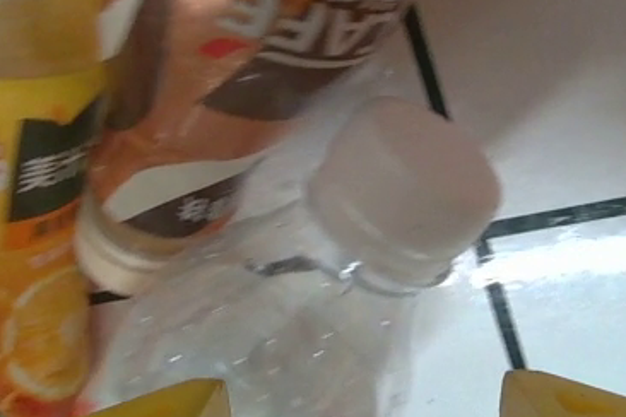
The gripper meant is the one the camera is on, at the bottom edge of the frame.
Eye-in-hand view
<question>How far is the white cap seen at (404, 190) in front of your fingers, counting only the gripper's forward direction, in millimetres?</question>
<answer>33</answer>
